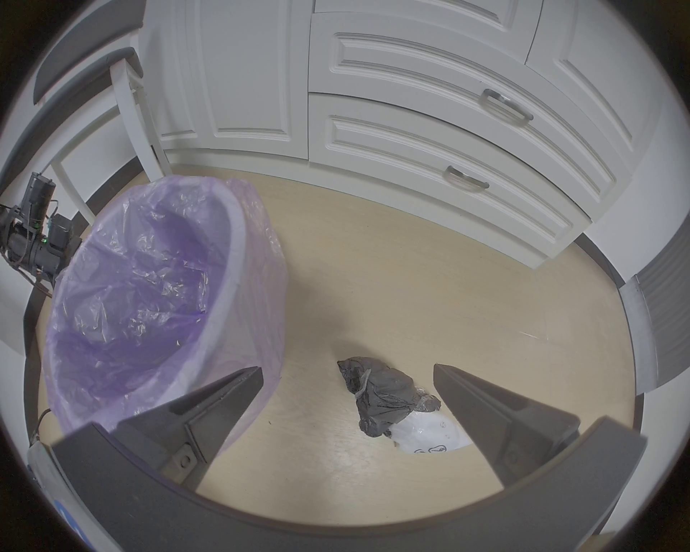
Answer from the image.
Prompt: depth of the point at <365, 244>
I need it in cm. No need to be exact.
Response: 43 cm

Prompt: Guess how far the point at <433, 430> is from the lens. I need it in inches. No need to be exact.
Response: 7 in

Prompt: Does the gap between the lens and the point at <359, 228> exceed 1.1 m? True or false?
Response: false

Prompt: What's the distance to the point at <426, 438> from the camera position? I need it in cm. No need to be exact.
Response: 18 cm

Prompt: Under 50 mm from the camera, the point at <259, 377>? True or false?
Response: false

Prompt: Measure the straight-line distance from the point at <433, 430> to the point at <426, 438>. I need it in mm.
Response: 14 mm

